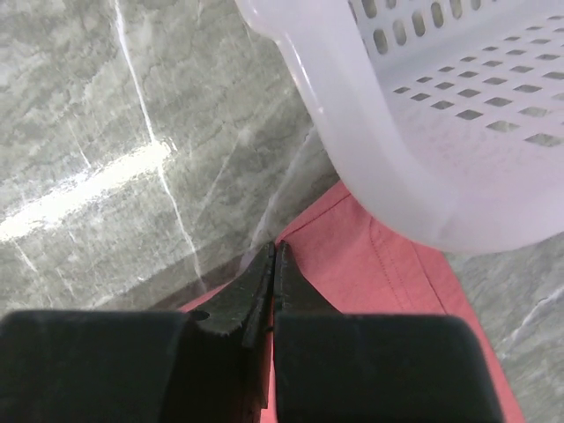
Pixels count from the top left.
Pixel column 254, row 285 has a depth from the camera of 0.10 meters.
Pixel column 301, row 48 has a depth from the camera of 0.06 meters.
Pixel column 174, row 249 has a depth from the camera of 0.17 meters.
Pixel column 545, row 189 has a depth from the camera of 0.07 meters.
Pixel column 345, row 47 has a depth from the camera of 0.06 meters.
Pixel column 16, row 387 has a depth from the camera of 0.03 meters.
